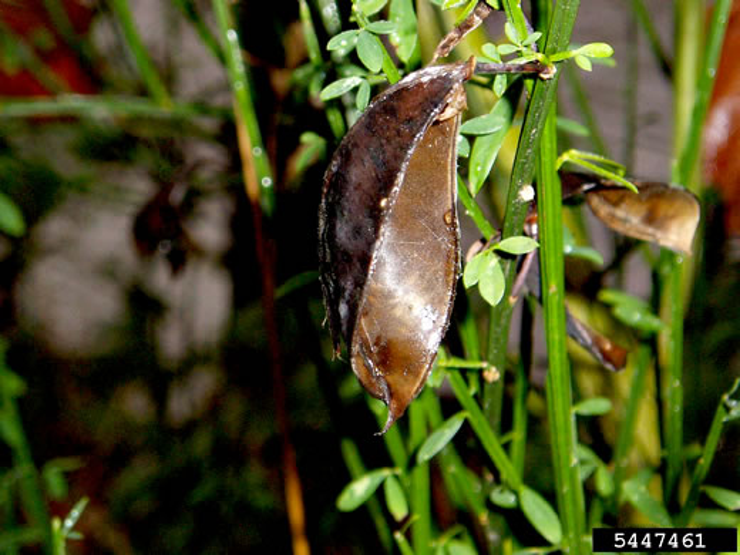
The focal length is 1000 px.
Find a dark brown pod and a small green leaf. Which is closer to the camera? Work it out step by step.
Dark brown pod: pixel (393, 232), depth ≈ 10.1 cm
Small green leaf: pixel (639, 318), depth ≈ 14.7 cm
Comparison: 10.1 < 14.7
Closer to the camera: dark brown pod
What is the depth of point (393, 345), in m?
0.10
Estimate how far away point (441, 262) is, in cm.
10.1
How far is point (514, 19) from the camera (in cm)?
10.2
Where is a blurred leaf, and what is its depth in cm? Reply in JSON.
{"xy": [541, 515], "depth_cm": 13.1}
